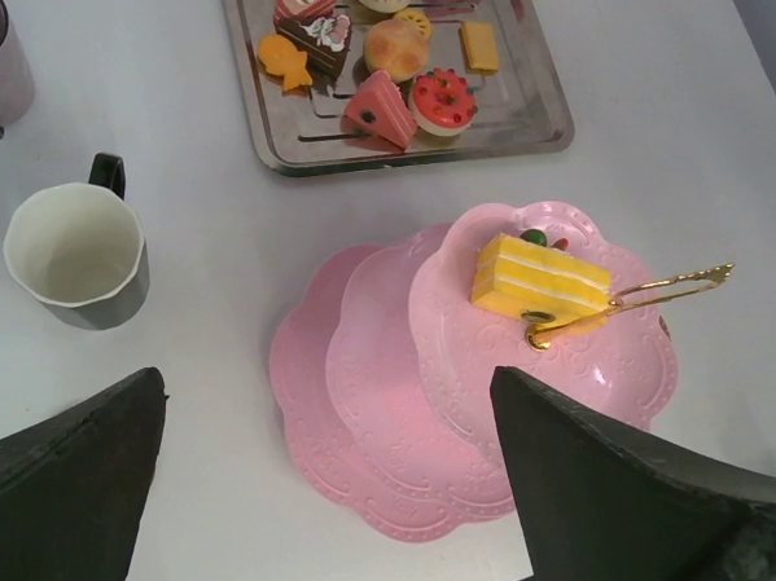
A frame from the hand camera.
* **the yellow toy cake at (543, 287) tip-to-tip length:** 7.1 centimetres
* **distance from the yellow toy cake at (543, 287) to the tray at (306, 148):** 32.0 centimetres
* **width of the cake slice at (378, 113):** 4.7 centimetres
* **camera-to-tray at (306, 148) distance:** 53.4 centimetres
